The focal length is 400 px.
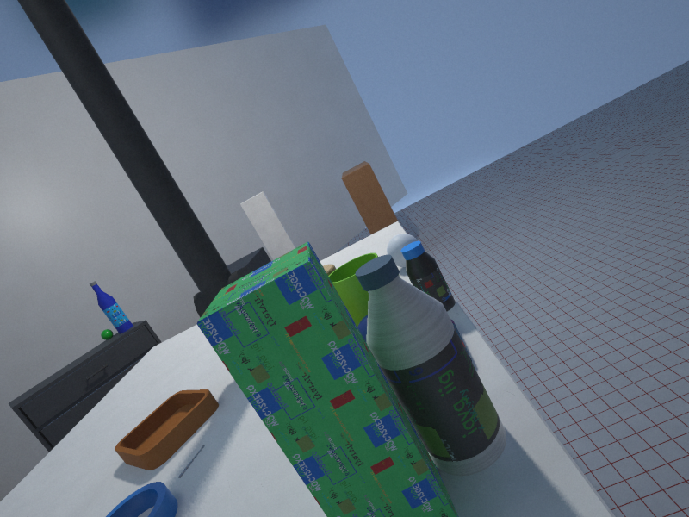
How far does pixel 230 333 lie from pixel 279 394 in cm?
4.5

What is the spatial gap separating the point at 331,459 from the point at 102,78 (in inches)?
26.59

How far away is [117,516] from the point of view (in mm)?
461

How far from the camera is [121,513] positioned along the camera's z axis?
18.29 inches

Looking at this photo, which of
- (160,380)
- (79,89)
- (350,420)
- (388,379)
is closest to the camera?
(350,420)

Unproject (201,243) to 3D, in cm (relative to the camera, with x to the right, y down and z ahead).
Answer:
(-24.3, -2.5, 67.4)

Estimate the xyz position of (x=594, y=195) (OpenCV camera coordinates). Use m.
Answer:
(1.538, -0.389, 2.448)

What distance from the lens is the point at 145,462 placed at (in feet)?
1.82

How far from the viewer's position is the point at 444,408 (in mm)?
287

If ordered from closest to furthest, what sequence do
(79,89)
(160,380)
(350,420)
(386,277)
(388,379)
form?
(350,420) → (386,277) → (388,379) → (79,89) → (160,380)

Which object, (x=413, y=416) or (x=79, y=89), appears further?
(x=79, y=89)

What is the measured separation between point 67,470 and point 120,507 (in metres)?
0.35

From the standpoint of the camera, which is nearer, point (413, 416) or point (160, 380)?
point (413, 416)

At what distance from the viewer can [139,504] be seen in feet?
1.55

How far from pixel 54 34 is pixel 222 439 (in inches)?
25.66

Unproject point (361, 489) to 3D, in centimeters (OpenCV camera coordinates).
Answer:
(1.0, 14.1, 24.3)

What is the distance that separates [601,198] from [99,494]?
105.32 inches

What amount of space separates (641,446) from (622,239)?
1171 mm

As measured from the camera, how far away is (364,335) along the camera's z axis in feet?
1.57

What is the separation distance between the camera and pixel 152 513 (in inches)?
16.55

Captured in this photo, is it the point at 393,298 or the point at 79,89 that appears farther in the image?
the point at 79,89

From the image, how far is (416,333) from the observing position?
27.5cm

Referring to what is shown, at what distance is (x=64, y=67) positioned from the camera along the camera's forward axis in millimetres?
619
